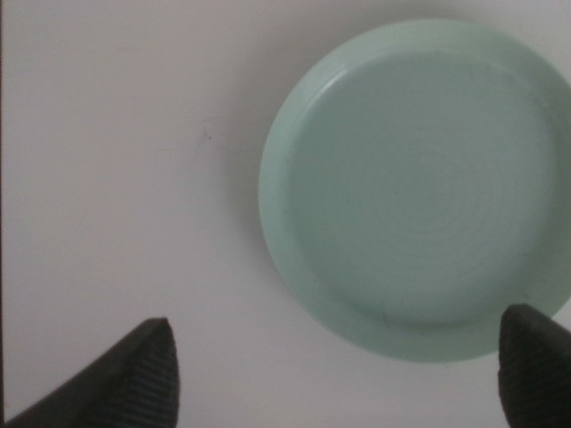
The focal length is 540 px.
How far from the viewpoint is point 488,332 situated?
0.277 meters

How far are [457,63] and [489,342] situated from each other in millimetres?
151

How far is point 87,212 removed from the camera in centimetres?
31.7

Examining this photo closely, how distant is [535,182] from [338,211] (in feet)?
0.351

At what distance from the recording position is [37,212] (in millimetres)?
321

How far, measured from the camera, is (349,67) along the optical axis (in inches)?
11.64

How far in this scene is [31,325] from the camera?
1.047ft

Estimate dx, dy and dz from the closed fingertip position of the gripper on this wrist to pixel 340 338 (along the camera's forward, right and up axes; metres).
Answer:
(0.172, 0.017, -0.038)

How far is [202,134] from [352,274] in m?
0.115

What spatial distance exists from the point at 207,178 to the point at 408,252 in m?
0.119

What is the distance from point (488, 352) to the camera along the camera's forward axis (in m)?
0.273

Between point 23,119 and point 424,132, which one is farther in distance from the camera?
point 23,119

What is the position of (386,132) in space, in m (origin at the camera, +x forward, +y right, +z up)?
(0.292, 0.055, 0.045)

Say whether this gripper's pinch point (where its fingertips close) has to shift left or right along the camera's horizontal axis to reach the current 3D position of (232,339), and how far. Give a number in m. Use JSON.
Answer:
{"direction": "left", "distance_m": 0.043}

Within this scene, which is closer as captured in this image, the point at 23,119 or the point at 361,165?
the point at 361,165

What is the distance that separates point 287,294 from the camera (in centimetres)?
29.8

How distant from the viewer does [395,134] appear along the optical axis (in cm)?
29.1

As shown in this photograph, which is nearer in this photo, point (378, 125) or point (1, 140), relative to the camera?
point (378, 125)

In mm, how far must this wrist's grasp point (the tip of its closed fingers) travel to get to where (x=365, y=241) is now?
177

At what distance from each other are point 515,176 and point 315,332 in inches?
5.41

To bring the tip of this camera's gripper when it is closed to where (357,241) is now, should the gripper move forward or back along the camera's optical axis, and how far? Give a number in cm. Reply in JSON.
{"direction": "forward", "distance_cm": 17.5}

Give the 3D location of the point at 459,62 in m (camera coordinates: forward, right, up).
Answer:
(0.288, 0.095, 0.083)

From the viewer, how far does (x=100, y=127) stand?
31.7 centimetres

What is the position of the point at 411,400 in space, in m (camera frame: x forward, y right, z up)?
(0.286, 0.068, -0.101)

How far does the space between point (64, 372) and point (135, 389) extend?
0.246m
